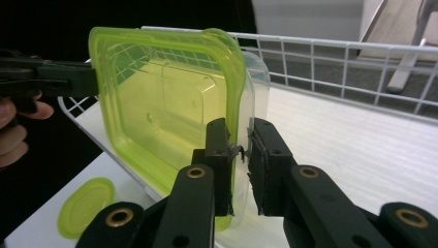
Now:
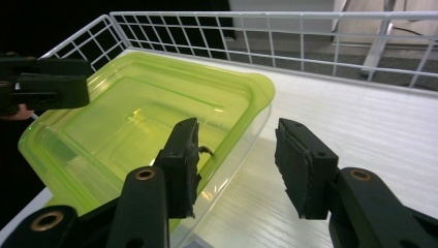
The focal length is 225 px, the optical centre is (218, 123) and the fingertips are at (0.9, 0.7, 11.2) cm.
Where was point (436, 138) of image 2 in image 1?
[432, 165]
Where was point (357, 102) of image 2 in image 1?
[361, 125]
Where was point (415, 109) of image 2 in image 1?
[416, 135]
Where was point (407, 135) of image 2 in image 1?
[404, 160]
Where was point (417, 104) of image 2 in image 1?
[419, 131]
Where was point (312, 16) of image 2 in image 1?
[322, 43]
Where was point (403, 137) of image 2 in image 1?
[400, 161]
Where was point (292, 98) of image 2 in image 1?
[301, 116]
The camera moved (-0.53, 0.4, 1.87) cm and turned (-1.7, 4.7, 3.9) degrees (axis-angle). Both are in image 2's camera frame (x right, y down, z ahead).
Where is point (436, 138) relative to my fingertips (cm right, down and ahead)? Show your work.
In image 1: (432, 165)
Lens distortion: small
Corrected for the turn = (432, 165) rotated by (1.7, -4.7, -3.9) degrees = (400, 143)
Disparity in x = 400 - 436 = -36 px
Pixels from centre = 400 - 218 = 182 px
Depth = (focal length * move right - pixels from centre * move ahead) / disparity = (225 * (-0.53) - 182 * 1.87) / (-36) = (-119.25 - 340.34) / (-36) = -459.59 / (-36) = 12.8 cm
Right of the camera = (x - centre x) * depth / focal length = (436 - 218) * 12.8 / 225 = 12.4 cm
Down from the camera = (y - centre y) * depth / focal length = (138 - 123) * 12.8 / 225 = 0.9 cm
From the fingertips = (right, down, depth) - fingertips = (12.4, 0.9, 12.8) - (0.9, 0.7, 11.2) = (11.5, 0.2, 1.6) cm
Would closing now pinch that exact spot? no
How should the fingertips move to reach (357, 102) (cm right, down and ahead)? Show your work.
In image 1: (361, 125)
Lens distortion: small
Corrected for the turn = (361, 125) rotated by (1.7, -4.7, -3.9) degrees = (336, 110)
Disparity in x = 336 - 357 = -21 px
Pixels from centre = 336 - 218 = 118 px
Depth = (focal length * move right - pixels from centre * move ahead) / disparity = (225 * (-0.53) - 118 * 1.87) / (-21) = (-119.25 - 220.66) / (-21) = -339.91 / (-21) = 16.2 cm
Right of the camera = (x - centre x) * depth / focal length = (357 - 218) * 16.2 / 225 = 10.0 cm
Down from the camera = (y - centre y) * depth / focal length = (102 - 123) * 16.2 / 225 = -1.5 cm
From the fingertips = (right, down, depth) - fingertips = (10.0, -1.5, 16.2) - (0.9, 0.7, 11.2) = (9.1, -2.2, 5.0) cm
Would closing now pinch that exact spot? no
